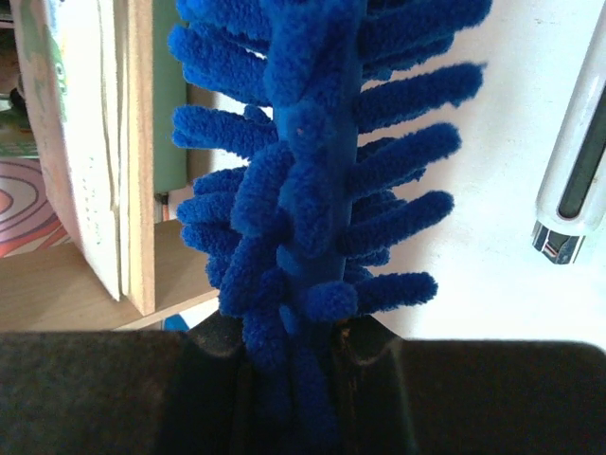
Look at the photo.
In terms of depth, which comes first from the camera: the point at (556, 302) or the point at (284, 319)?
the point at (284, 319)
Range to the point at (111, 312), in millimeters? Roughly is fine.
roughly 319 mm
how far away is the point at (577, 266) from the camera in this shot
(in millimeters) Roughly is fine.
roughly 201 mm
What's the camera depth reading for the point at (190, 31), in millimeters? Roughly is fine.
roughly 85 mm
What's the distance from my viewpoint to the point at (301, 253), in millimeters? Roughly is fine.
roughly 83 mm
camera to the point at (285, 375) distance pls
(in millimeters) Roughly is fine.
roughly 84 mm
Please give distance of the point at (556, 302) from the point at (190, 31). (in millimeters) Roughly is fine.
roughly 229 mm
